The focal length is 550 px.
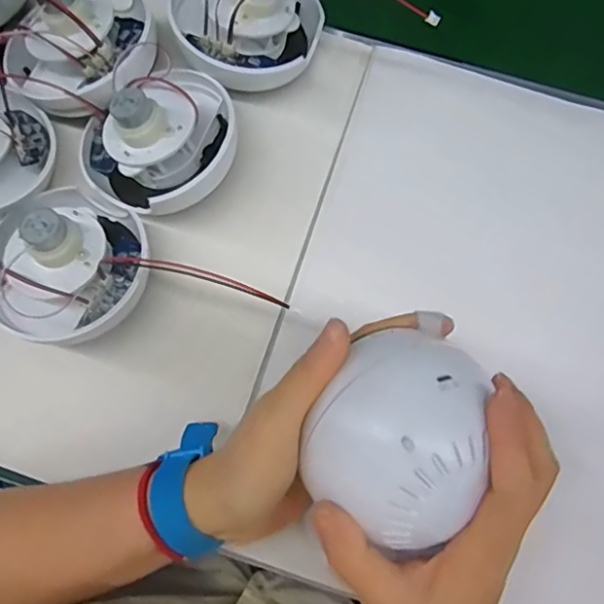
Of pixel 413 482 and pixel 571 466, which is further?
pixel 571 466

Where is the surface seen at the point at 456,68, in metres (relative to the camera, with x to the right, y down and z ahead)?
(0.120, -0.182, 0.430)

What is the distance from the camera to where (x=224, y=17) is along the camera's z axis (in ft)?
1.187

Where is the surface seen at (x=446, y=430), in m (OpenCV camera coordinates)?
(0.063, 0.056, 0.243)

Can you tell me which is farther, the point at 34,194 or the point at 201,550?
the point at 34,194

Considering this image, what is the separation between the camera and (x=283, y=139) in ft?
1.290

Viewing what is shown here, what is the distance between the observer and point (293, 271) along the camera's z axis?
397 millimetres

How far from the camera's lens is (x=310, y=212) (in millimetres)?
397

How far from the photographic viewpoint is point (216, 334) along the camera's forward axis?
376 millimetres

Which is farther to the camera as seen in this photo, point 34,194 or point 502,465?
point 34,194

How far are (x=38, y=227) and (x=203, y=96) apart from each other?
0.467 feet

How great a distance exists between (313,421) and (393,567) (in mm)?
77

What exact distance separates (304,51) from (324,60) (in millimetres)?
16

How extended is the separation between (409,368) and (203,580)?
0.805 feet

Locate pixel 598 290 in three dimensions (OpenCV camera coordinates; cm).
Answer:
(23.0, -0.9, 43.1)

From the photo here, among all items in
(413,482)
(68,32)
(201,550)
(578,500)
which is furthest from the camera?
(578,500)

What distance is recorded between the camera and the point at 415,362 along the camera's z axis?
25.6cm

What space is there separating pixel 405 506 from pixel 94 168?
29.5 cm

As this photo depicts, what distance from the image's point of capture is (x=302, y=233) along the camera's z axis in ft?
1.297

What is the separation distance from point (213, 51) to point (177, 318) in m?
0.184

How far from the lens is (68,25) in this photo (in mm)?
354

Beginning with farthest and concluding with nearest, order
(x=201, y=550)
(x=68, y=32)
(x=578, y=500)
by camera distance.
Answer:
(x=578, y=500), (x=68, y=32), (x=201, y=550)

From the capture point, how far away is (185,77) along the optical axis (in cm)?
37.9
